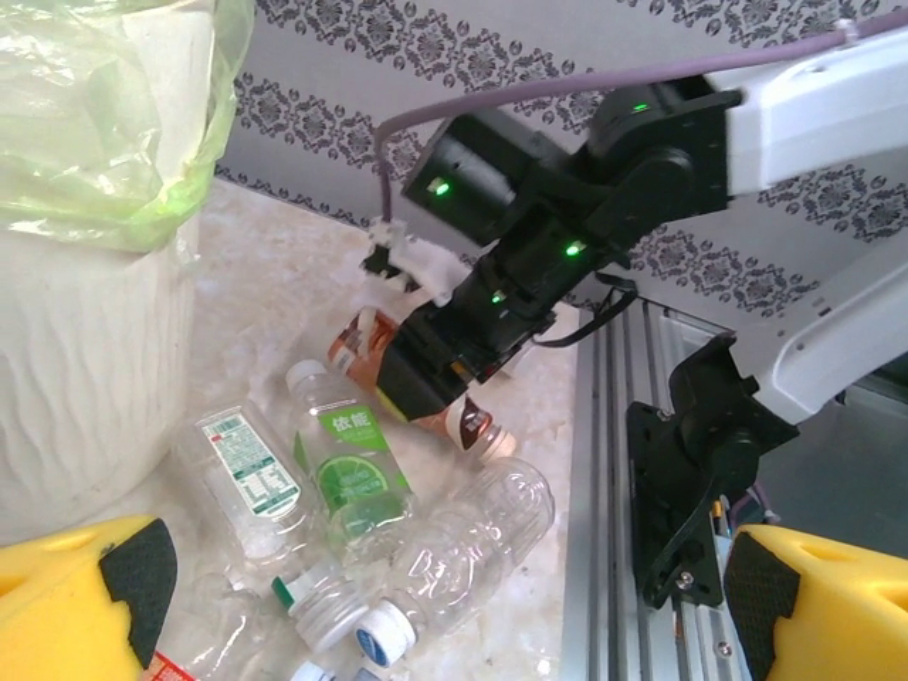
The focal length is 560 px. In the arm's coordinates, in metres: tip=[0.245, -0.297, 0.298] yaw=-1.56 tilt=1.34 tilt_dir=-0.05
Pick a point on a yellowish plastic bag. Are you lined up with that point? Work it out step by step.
Yellowish plastic bag: pixel (80, 126)
Going straight down, the gripper lands: below the image
Gap right in the image ≈ -0.128 m
Gap up in the image ≈ 0.138 m
Image right, in the arm's axes = (cos(yaw), sin(yaw)) = (cos(-1.56), sin(-1.56)) = (0.011, -1.000)
Image up, in the arm's axes = (-sin(yaw), cos(yaw)) = (1.000, 0.011)
Move = gap right × image right + gap up × image up = -0.128 × (0.011, -1.000) + 0.138 × (1.000, 0.011) = (0.137, 0.130) m
New position = tip + move = (0.245, -0.297) + (0.137, 0.130) = (0.382, -0.167) m
Length of the move = √(0.137² + 0.130²) = 0.189 m
Lined up (within 0.02 m)? 0.189 ≥ 0.02, so no
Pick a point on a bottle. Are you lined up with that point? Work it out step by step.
Bottle: pixel (458, 554)
Going straight down, the gripper lands: below the image
Gap right in the image ≈ 0.067 m
Gap up in the image ≈ 0.135 m
Image right, in the arm's axes = (cos(yaw), sin(yaw)) = (cos(-1.56), sin(-1.56)) = (0.011, -1.000)
Image up, in the arm's axes = (-sin(yaw), cos(yaw)) = (1.000, 0.011)
Move = gap right × image right + gap up × image up = 0.067 × (0.011, -1.000) + 0.135 × (1.000, 0.011) = (0.136, -0.066) m
New position = tip + move = (0.245, -0.297) + (0.136, -0.066) = (0.381, -0.363) m
Length of the move = √(0.136² + (-0.066)²) = 0.151 m
Lined up (within 0.02 m)? 0.151 ≥ 0.02, so no
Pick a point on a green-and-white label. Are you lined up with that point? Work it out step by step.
Green-and-white label: pixel (263, 481)
Going straight down, the gripper lands: below the image
Gap right in the image ≈ -0.059 m
Gap up in the image ≈ 0.157 m
Image right, in the arm's axes = (cos(yaw), sin(yaw)) = (cos(-1.56), sin(-1.56)) = (0.011, -1.000)
Image up, in the arm's axes = (-sin(yaw), cos(yaw)) = (1.000, 0.011)
Move = gap right × image right + gap up × image up = -0.059 × (0.011, -1.000) + 0.157 × (1.000, 0.011) = (0.156, 0.061) m
New position = tip + move = (0.245, -0.297) + (0.156, 0.061) = (0.401, -0.236) m
Length of the move = √(0.156² + 0.061²) = 0.168 m
Lined up (within 0.02 m)? 0.168 ≥ 0.02, so no
